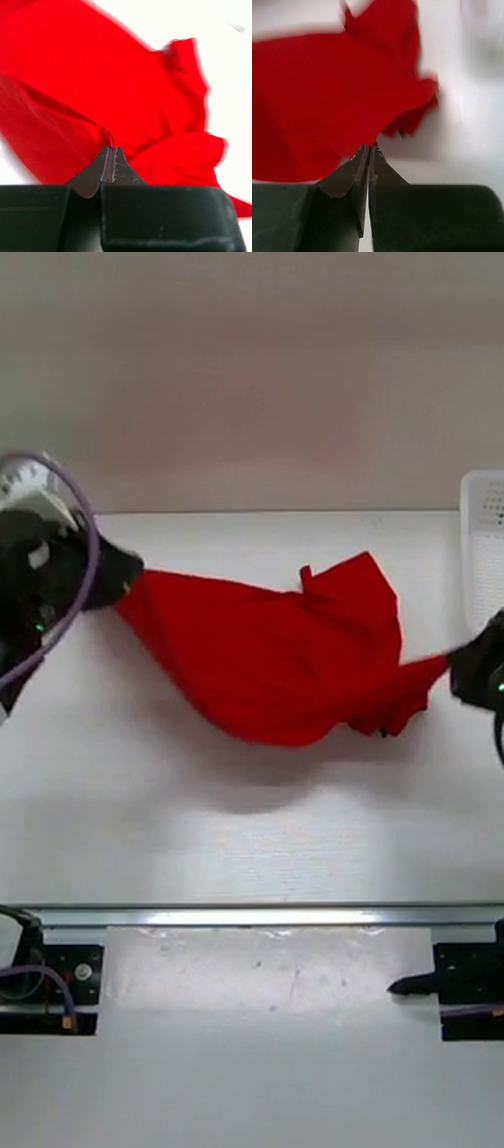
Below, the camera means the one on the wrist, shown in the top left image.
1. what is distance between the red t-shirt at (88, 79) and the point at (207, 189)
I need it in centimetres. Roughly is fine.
34 cm
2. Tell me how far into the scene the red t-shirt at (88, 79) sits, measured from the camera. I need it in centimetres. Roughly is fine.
36 cm
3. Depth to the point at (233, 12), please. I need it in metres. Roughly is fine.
0.59 m
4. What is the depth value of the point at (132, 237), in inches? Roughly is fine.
1 in
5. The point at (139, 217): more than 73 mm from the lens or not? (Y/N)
N
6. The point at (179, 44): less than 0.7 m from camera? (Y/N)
Y
